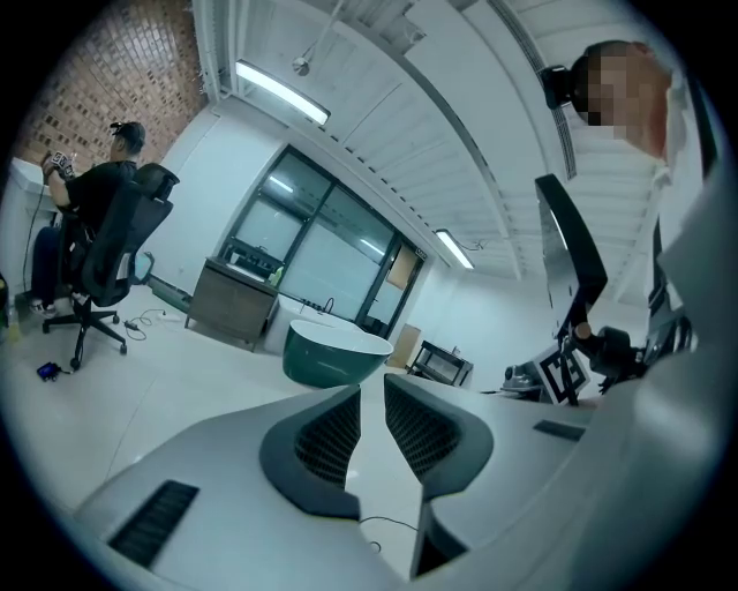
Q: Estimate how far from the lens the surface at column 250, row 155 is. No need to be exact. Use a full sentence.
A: The surface at column 250, row 155 appears at a camera distance of 1.6 meters.
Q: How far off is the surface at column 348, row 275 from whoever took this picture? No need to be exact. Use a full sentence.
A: The surface at column 348, row 275 lies at roughly 3.1 meters from the camera.
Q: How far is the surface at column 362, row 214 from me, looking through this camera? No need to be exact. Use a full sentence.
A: In this image, the depth of the surface at column 362, row 214 is roughly 3.0 meters.
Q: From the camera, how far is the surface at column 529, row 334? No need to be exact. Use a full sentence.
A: In this image, the depth of the surface at column 529, row 334 is roughly 2.4 meters.
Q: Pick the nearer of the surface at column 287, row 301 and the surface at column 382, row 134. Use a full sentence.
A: Between the surface at column 287, row 301 and the surface at column 382, row 134, the one that comes first in depth is the surface at column 382, row 134.
